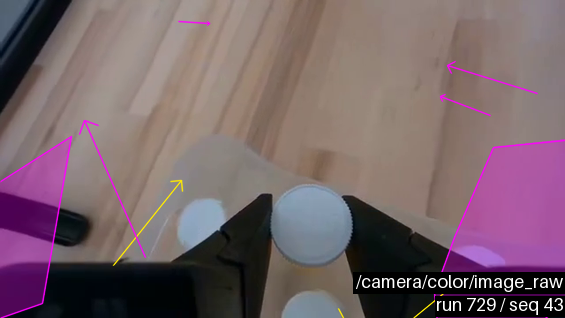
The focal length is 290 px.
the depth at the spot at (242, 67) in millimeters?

approximately 238 mm

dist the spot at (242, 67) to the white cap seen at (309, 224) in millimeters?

approximately 180 mm

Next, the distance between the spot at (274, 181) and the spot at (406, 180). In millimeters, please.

approximately 90 mm

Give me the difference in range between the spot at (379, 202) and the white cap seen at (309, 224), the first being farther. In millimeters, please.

approximately 95 mm

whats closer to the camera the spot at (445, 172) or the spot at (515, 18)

the spot at (445, 172)

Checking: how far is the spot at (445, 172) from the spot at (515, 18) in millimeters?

approximately 144 mm

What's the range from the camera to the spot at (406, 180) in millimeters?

approximately 192 mm

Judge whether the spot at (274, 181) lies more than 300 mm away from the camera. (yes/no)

no

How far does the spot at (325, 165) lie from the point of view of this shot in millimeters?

approximately 202 mm

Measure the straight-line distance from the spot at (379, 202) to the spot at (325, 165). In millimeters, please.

approximately 44 mm

